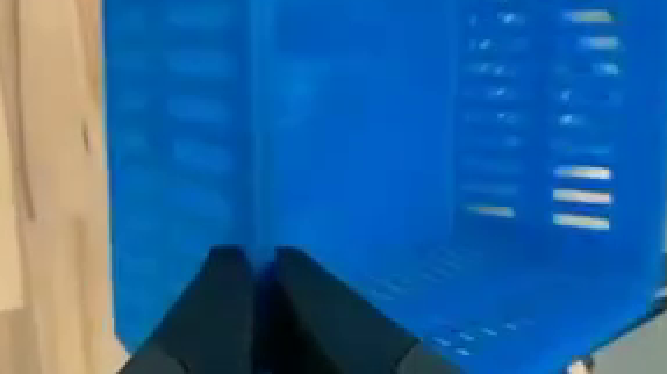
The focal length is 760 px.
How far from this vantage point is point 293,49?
20.1 cm

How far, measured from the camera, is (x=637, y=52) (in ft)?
0.76

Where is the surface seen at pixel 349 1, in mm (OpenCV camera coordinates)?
(4, -52, 214)

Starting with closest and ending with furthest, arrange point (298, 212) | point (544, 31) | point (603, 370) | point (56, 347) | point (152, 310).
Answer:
1. point (152, 310)
2. point (298, 212)
3. point (544, 31)
4. point (56, 347)
5. point (603, 370)

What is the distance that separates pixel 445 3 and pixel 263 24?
5.80 inches

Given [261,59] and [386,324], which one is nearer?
[386,324]

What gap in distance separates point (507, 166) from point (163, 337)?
19.3cm

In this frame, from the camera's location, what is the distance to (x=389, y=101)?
0.23 m

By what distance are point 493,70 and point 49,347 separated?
0.27 m

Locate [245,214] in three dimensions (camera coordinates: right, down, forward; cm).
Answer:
(-1.3, 0.4, 11.2)

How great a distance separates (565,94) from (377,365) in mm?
188

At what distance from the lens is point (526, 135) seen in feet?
0.82

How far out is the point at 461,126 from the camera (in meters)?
0.26

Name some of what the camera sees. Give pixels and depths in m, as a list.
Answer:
- blue basket [182, 119]: 0.129 m

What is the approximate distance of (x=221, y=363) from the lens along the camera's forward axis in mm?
70

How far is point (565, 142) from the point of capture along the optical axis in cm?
24.5

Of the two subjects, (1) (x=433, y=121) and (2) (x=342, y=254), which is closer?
(2) (x=342, y=254)

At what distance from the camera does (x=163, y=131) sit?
0.442 feet
